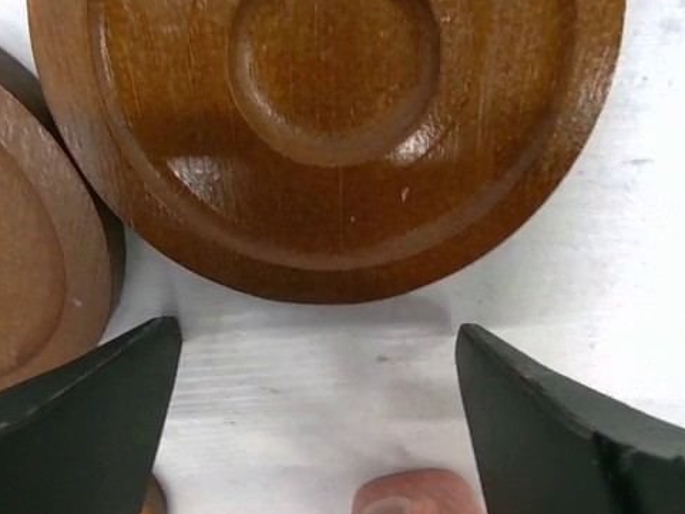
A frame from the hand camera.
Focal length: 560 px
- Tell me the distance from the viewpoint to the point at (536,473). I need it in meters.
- 0.088 metres
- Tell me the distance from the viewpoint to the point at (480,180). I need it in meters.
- 0.122 metres
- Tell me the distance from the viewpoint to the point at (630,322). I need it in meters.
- 0.157 metres
